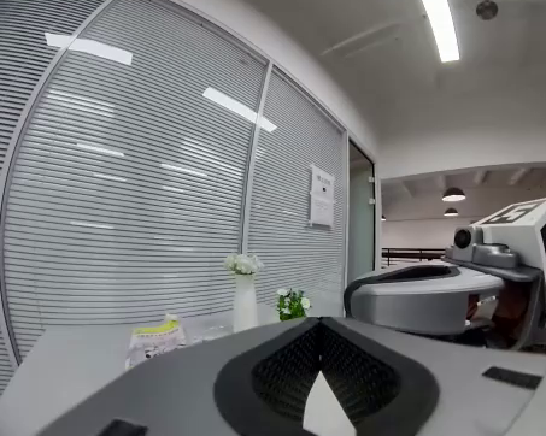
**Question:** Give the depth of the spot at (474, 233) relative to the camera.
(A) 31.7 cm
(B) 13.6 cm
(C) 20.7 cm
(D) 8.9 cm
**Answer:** D

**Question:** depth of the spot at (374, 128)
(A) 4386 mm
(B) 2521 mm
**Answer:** B

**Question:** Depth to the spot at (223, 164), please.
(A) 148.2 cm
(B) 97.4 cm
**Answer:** B

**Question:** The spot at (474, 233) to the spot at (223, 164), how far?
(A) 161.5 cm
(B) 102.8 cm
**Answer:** B

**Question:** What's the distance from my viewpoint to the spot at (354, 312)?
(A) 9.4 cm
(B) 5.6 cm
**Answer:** A

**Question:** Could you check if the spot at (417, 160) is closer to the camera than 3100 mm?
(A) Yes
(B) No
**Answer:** A

